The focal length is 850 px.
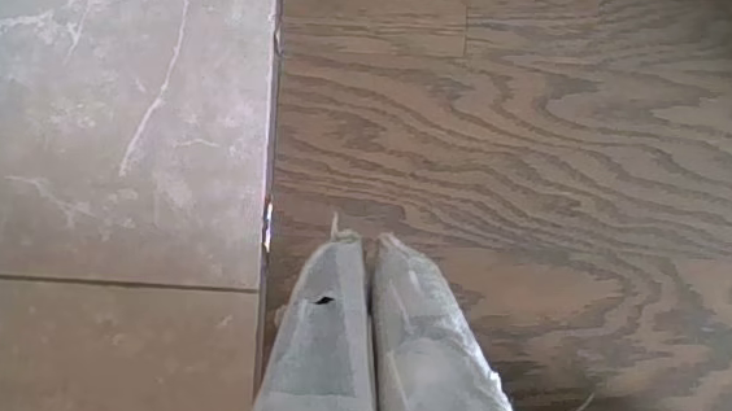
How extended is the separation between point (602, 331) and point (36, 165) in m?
0.420

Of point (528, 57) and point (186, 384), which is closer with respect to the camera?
point (186, 384)

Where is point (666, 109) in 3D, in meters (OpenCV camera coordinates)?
(0.209, -0.065, 0.621)

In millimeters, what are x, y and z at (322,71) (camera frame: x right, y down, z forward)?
(-32, -92, 607)

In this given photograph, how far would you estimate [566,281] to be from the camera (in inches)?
23.95

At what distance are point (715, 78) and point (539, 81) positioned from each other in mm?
123

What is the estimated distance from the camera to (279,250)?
596 millimetres

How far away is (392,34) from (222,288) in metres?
0.216

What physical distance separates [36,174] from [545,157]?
0.361m

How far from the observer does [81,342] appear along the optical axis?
1.886ft

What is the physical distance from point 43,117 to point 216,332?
19.6 cm

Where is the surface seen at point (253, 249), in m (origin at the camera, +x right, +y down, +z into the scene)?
(-0.081, 0.032, 0.592)

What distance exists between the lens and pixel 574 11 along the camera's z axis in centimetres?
62.1

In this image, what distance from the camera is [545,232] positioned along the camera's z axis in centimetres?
61.0

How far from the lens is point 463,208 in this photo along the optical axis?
23.90 inches

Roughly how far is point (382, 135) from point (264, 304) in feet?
0.478

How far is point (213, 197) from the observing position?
1.943 feet

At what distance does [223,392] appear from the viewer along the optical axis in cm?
58.0

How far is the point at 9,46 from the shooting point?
59.0cm

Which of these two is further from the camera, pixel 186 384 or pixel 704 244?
pixel 704 244
